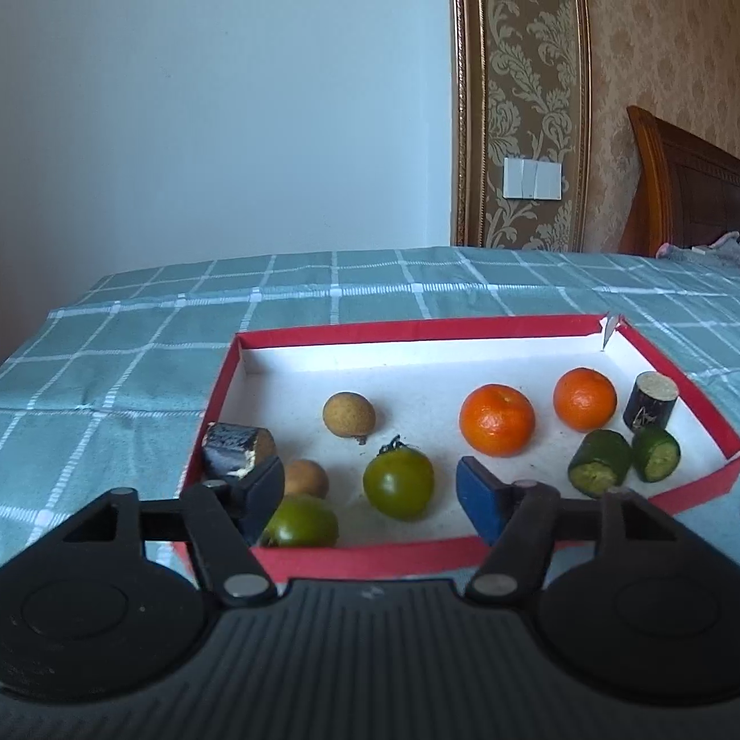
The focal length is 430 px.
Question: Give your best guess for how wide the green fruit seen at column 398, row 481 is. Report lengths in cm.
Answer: About 3.3 cm.

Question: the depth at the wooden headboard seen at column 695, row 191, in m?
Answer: About 0.994 m.

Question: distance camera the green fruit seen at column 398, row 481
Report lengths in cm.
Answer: About 18.7 cm.

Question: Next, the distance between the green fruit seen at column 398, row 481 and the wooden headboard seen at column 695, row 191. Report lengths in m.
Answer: About 1.443 m.

